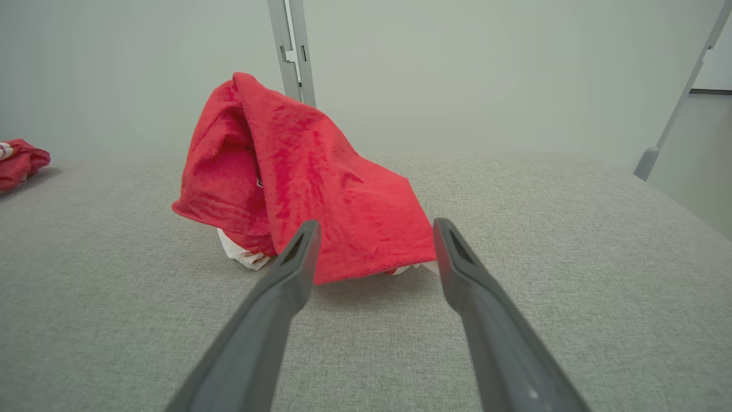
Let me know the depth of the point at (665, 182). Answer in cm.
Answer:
approx. 81.3 cm
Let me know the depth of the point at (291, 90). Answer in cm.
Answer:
approx. 72.7 cm
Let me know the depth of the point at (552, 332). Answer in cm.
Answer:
approx. 19.0 cm
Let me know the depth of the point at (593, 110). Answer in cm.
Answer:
approx. 71.3 cm
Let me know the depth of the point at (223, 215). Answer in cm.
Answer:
approx. 19.9 cm
